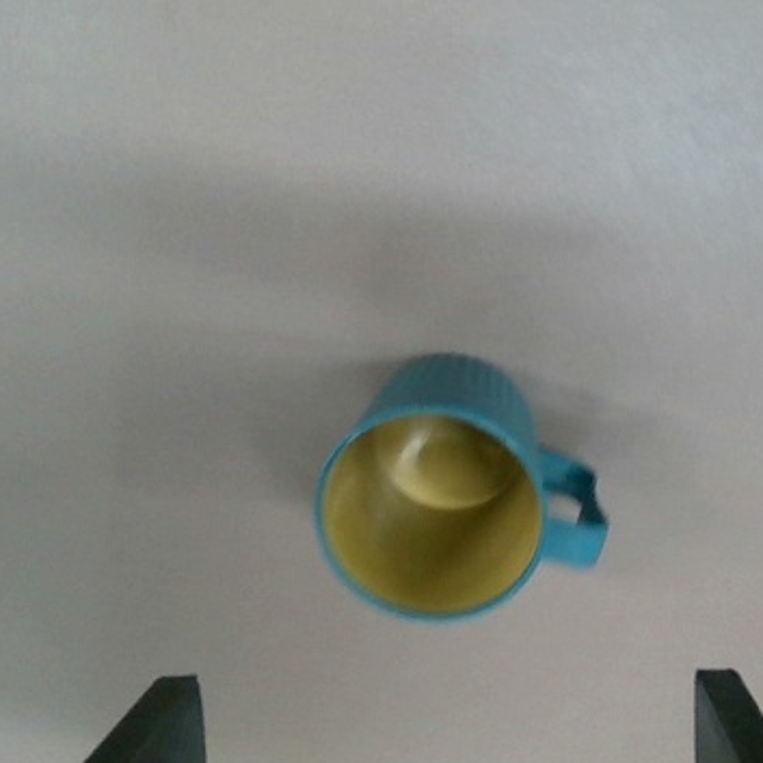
| the cup separation from fingertips | 8.7 inches |
